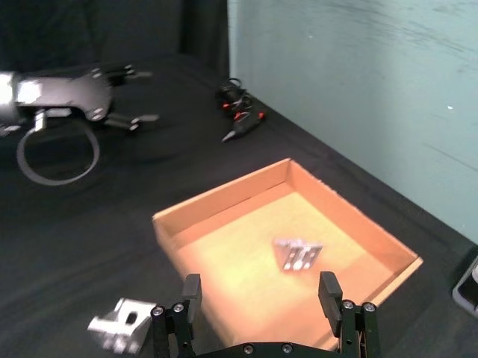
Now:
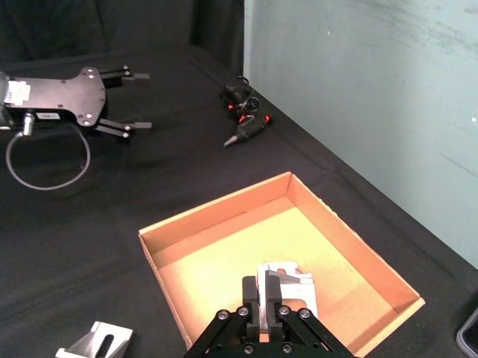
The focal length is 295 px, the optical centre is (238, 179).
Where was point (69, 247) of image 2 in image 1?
[84, 238]
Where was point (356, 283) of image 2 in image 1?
[358, 253]
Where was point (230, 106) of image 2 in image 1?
[225, 105]
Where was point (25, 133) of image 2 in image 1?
[38, 128]
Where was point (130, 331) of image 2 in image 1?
[153, 307]
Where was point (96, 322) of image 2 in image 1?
[120, 300]
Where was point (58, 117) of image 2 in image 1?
[67, 114]
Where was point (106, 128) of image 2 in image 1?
[114, 122]
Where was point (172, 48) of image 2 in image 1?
[162, 56]
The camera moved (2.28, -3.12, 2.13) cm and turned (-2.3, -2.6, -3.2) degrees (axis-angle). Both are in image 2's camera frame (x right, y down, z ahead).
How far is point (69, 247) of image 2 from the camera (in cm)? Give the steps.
Match in image 1: (84, 238)
Lens distortion: small
Without the rotation = (84, 238) rotated by (2.3, 2.6, 3.2) degrees = (99, 217)
Parallax in x = 99 - 69 = 30 px
Pixels from centre = 99 - 238 = -139 px
Depth = (focal length * move right - pixels from centre * move ahead) / parallax = (295 * 2.28 - (-139) * 2.13) / 30 = (672.6 - (-296.07)) / 30 = 968.67 / 30 = 32.3 cm
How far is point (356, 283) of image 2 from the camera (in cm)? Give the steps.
Match in image 1: (358, 253)
Lens distortion: small
Without the rotation = (358, 253) rotated by (2.3, 2.6, 3.2) degrees = (369, 249)
Parallax in y = 249 - 283 = -34 px
Pixels from centre = 249 - 179 = 70 px
Depth = (focal length * move down - pixels from centre * move ahead) / parallax = (295 * (-3.12) - 70 * 2.13) / (-34) = (-920.4 - 149.1) / (-34) = -1069.5 / (-34) = 31.5 cm
